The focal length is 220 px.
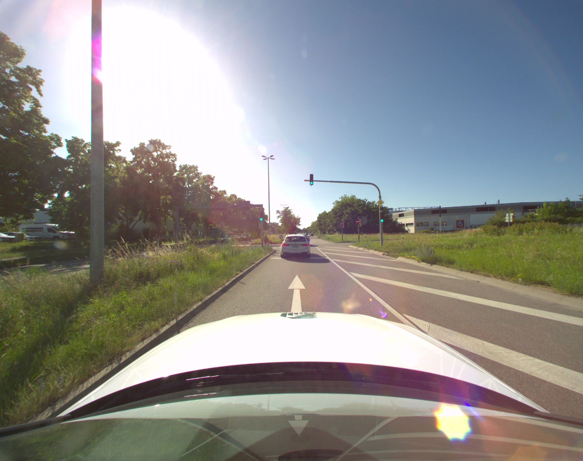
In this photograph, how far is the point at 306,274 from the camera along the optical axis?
26.4ft

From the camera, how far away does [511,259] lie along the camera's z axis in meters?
7.57

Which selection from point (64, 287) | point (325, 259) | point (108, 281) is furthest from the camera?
point (325, 259)

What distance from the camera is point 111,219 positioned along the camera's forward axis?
25.4 meters

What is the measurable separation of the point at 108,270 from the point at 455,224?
78.9 m

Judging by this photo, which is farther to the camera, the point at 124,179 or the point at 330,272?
the point at 124,179

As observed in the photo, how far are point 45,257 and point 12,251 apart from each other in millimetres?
9589

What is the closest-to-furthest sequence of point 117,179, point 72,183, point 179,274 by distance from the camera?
1. point 179,274
2. point 72,183
3. point 117,179

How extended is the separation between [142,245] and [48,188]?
18950 mm

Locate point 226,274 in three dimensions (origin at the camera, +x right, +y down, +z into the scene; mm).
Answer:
(-2237, 1443, 7036)

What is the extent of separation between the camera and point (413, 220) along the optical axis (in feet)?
235

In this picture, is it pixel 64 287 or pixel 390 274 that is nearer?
pixel 64 287

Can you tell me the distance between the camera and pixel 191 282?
5.49 m

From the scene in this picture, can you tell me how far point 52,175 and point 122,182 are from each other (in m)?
7.43

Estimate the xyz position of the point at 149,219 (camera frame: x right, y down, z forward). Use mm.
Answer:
(-22965, -1560, 34313)

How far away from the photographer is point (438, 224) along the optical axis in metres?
67.0

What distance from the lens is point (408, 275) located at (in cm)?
765

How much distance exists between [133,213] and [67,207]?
9082mm

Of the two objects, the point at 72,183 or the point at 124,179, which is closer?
the point at 72,183

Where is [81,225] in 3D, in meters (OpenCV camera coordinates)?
(-29.43, -0.45, 29.97)

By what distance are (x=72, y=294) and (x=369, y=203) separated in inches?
2964

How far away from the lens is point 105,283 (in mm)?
4966

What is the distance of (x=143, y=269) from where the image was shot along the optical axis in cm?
575
